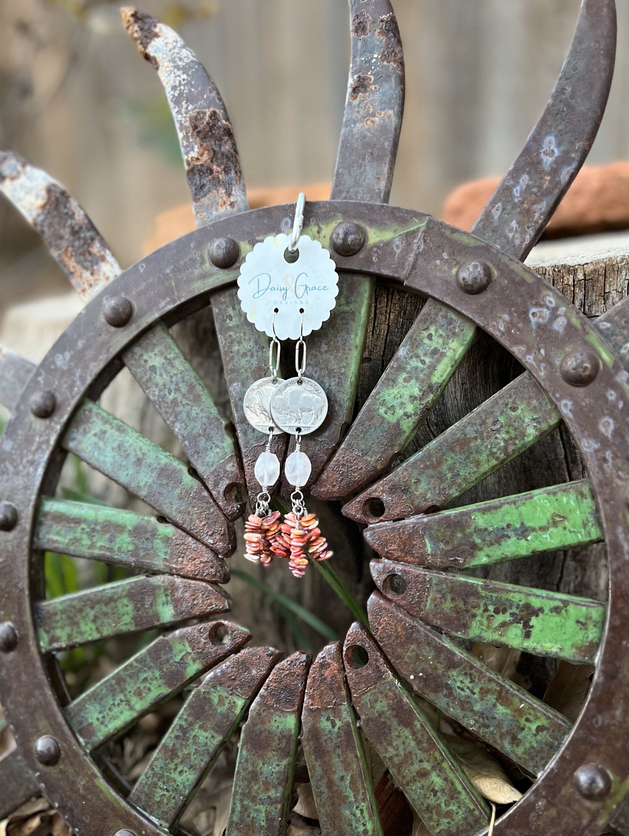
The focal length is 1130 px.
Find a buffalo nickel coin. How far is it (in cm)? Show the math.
Position in the image: (299, 406)
Endpoints: (288, 431), (309, 378)
Span in pixels = sqrt((309 - 288)^2 + (431 - 378)^2) = 57 px
Physical span ≈ 2.2 cm
Distance = focal length * physical span / span in pixels = 1130 * 2.2 / 57 = 43.6 cm
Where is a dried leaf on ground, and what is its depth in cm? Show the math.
Position in the image: (483, 771)
Endpoints: (449, 735), (512, 802)
Span in pixels = sqrt((512 - 449)^2 + (802 - 735)^2) = 92 px
Physical span ≈ 3.7 cm
Distance = focal length * physical span / span in pixels = 1130 * 3.7 / 92 = 45.4 cm
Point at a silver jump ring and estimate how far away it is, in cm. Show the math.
Position in the image: (297, 222)
Endpoints: (292, 251), (302, 191)
Span in pixels = sqrt((302 - 292)^2 + (251 - 191)^2) = 61 px
Physical span ≈ 2.3 cm
Distance = focal length * physical span / span in pixels = 1130 * 2.3 / 61 = 42.6 cm
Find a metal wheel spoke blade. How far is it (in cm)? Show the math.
Position in the image: (493, 530)
Endpoints: (372, 547), (597, 513)
Span in pixels = sqrt((597 - 372)^2 + (547 - 513)^2) = 228 px
Physical span ≈ 8.4 cm
Distance = focal length * physical span / span in pixels = 1130 * 8.4 / 228 = 41.6 cm
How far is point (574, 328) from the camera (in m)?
0.41
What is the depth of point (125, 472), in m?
0.46
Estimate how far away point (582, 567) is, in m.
0.52
